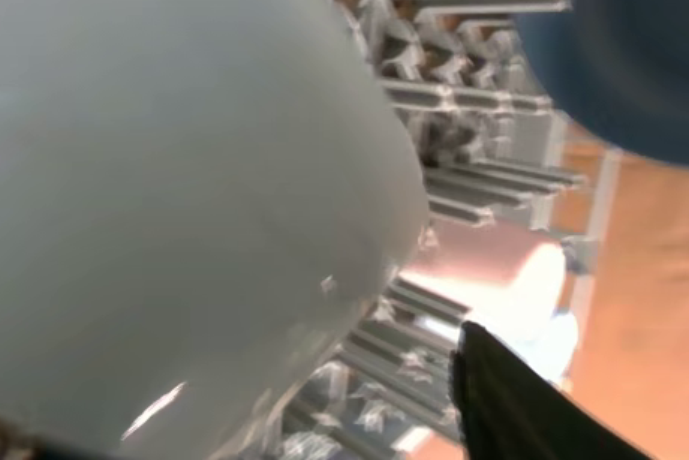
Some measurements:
Question: For alignment with the dark blue plate at (671, 63), is a left correction of the hand required?
a) Yes b) No
Answer: b

Question: I need the approach-axis distance from the fingertips to the dark blue plate at (671, 63).
a) 18.0 centimeters b) 25.4 centimeters
Answer: a

Question: How far above or below the gripper's pointing line is the dark blue plate at (671, 63) in the wrist camera image?
a) up: 2.7 centimeters b) down: 2.7 centimeters
Answer: a

